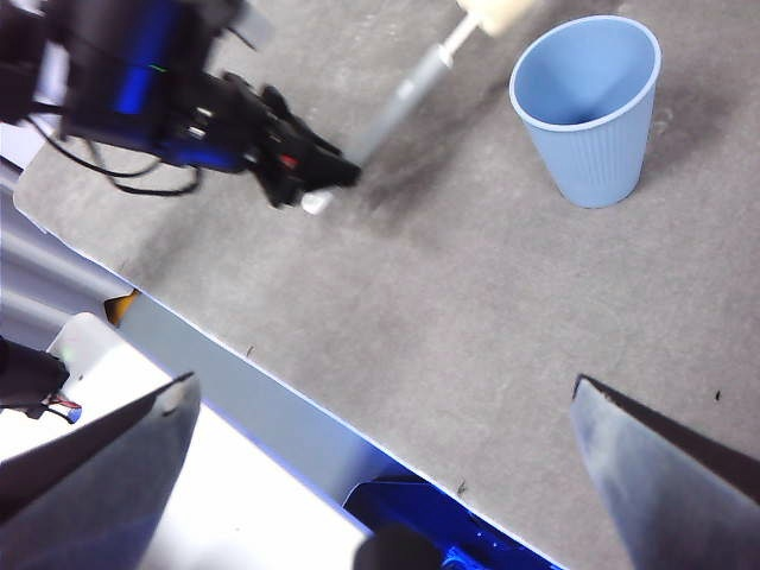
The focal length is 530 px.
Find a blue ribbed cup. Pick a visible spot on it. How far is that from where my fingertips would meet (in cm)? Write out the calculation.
Where the fingertips would meet: pixel (389, 386), depth ~ 13.4 cm
Blue ribbed cup: pixel (582, 83), depth ~ 34.8 cm
Forward = object depth - fingertip depth = 34.8 - 13.4 = 21.4 cm
Right of the fingertips ~ 12.5 cm
Down from the fingertips ~ -15.5 cm
Distance = sqrt(forward**2 + right**2 + down**2) = sqrt(21.4**2 + 12.5**2 + (-15.5)**2) = 29.2 cm
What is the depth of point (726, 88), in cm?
37.7
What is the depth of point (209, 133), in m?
0.336
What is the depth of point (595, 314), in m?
0.352
